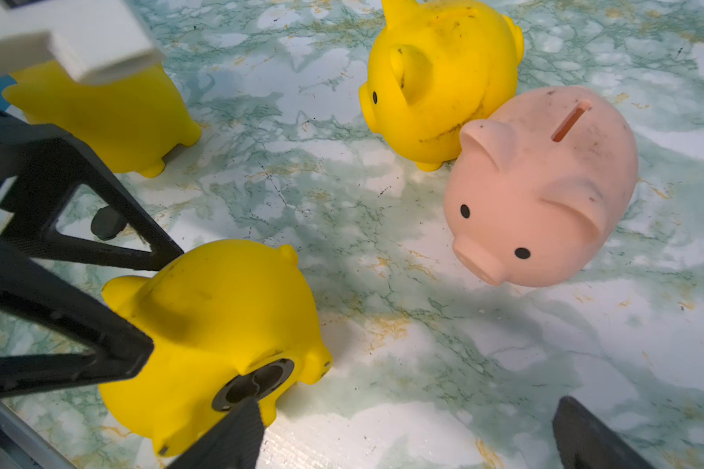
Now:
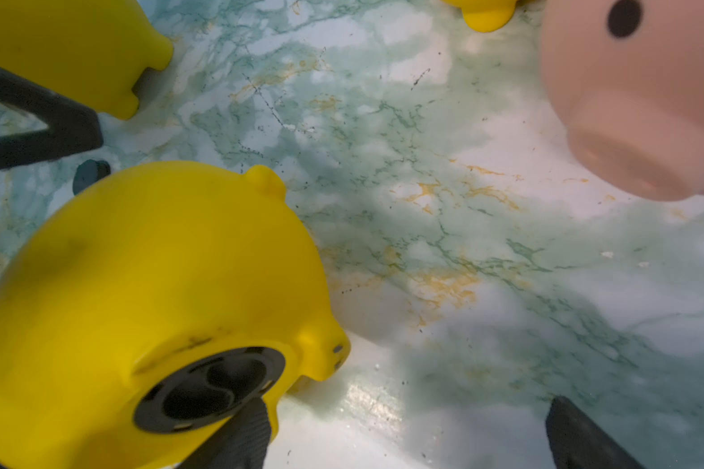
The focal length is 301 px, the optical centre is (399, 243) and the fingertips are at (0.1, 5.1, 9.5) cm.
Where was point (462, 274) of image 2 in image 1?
[399, 318]
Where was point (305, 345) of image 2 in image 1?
[309, 360]
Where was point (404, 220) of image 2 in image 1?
[366, 280]
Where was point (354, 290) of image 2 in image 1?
[327, 324]
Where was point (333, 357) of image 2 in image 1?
[323, 369]
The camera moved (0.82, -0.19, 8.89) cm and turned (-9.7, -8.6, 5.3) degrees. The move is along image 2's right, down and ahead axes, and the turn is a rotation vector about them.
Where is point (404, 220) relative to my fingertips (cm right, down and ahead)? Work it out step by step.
In image 1: (366, 280)
Lens distortion: small, but non-square pixels can throw off triangulation
Depth by eye ≈ 15.9 cm
Right of the camera = (x - centre x) × depth / focal length = (404 - 399) × 15.9 / 301 = 0.3 cm
Down from the camera = (y - centre y) × depth / focal length = (220 - 243) × 15.9 / 301 = -1.2 cm
Offset = (right, down, depth) - fingertips = (0.3, -1.2, 15.9) - (0.1, 5.1, 9.5) = (0.2, -6.3, 6.4) cm
Would closing now pinch that exact spot? no
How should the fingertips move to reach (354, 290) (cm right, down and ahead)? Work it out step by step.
In image 1: (327, 324)
Lens distortion: small
Without the rotation = (327, 324) rotated by (9.7, 8.6, -5.3) degrees = (380, 274)
Parallax in x = 380 - 354 = 26 px
Pixels from centre = 380 - 399 = -19 px
Depth = (focal length × move right - pixels from centre × move ahead) / parallax = (301 × 0.82 - (-19) × 8.89) / 26 = (246.82 - (-168.91)) / 26 = 415.73 / 26 = 16.0 cm
Right of the camera ≈ -2.4 cm
Down from the camera ≈ 2.3 cm
Offset = (right, down, depth) - fingertips = (-2.4, 2.3, 16.0) - (0.1, 5.1, 9.5) = (-2.5, -2.8, 6.5) cm
Would closing now pinch that exact spot? no
